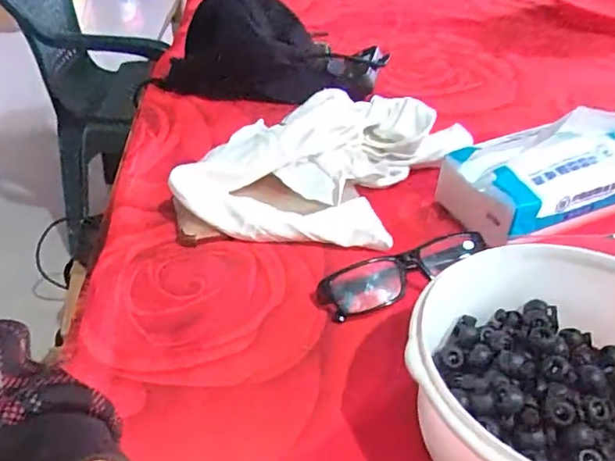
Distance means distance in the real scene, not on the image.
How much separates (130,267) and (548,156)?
0.352 m

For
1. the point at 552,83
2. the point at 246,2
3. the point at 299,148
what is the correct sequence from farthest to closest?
1. the point at 552,83
2. the point at 246,2
3. the point at 299,148

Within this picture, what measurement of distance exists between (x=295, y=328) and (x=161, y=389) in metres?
0.100

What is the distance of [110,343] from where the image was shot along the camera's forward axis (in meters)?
0.372

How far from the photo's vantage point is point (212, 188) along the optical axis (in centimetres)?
47.6

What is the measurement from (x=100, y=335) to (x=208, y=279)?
0.087m

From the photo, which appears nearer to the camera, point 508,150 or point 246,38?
point 508,150

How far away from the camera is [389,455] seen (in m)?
0.312

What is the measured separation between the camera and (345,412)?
0.335 m

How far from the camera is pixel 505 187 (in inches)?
17.65

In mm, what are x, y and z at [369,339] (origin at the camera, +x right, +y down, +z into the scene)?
(42, 74, 379)

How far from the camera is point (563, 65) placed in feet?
2.743

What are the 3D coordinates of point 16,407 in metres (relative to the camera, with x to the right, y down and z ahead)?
(-0.112, 0.068, 0.211)

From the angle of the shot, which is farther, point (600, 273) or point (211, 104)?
point (211, 104)

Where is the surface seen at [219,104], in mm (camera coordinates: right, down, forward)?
(-110, -157, 684)

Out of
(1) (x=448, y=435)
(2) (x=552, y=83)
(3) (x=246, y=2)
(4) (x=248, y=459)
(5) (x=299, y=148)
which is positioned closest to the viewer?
(1) (x=448, y=435)

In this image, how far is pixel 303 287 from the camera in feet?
1.388

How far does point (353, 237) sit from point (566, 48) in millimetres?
638

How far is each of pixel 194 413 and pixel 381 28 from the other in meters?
0.748

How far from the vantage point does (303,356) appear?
1.221 feet

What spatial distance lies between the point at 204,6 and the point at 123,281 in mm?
422

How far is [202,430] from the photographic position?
32.4 centimetres

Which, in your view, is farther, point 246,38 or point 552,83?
point 552,83
